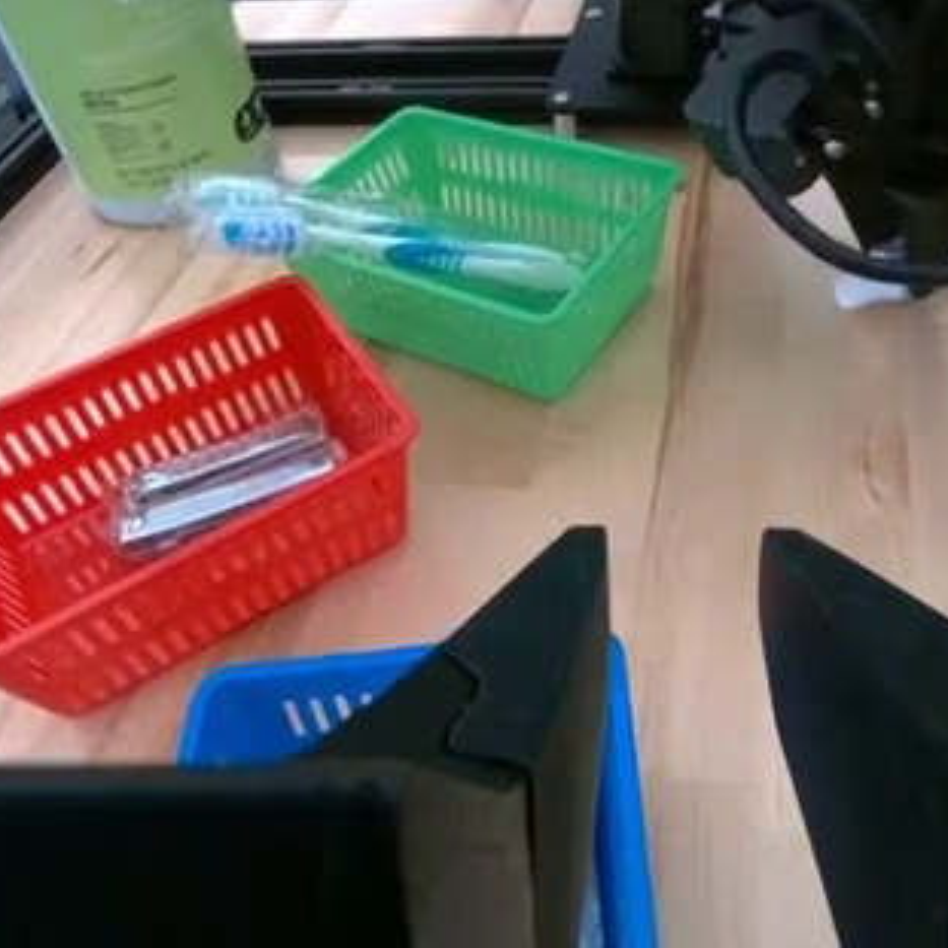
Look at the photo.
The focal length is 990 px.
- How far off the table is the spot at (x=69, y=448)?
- roughly 3.0 cm
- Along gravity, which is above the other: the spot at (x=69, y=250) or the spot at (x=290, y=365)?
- the spot at (x=290, y=365)
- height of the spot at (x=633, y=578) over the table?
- roughly 0.0 cm
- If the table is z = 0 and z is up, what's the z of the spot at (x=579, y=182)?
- roughly 3.9 cm
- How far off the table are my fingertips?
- roughly 18.9 cm
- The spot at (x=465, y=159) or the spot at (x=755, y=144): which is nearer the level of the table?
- the spot at (x=465, y=159)
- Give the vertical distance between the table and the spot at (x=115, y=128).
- roughly 5.7 cm
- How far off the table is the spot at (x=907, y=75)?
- roughly 11.9 cm
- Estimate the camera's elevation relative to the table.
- roughly 28.1 cm
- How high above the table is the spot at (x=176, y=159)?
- roughly 3.5 cm
